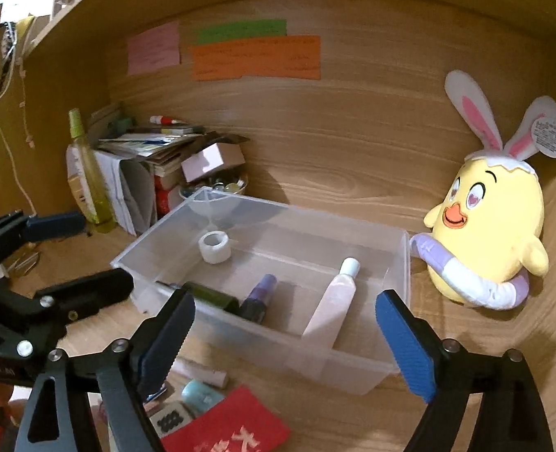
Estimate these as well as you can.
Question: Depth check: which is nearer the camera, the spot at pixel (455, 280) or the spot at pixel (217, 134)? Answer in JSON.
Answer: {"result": "spot at pixel (455, 280)"}

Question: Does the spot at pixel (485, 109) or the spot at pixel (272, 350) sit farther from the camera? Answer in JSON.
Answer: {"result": "spot at pixel (485, 109)"}

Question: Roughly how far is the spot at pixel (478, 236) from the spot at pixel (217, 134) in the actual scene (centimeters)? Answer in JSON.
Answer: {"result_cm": 36.9}

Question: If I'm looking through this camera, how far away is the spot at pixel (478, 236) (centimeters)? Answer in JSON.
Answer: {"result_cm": 18.7}

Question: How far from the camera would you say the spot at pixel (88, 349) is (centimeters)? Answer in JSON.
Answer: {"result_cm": 19.6}

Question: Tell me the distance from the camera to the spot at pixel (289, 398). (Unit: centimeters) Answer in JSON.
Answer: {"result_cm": 17.9}

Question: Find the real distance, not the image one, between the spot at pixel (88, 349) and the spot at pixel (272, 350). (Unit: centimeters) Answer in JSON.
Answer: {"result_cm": 21.2}

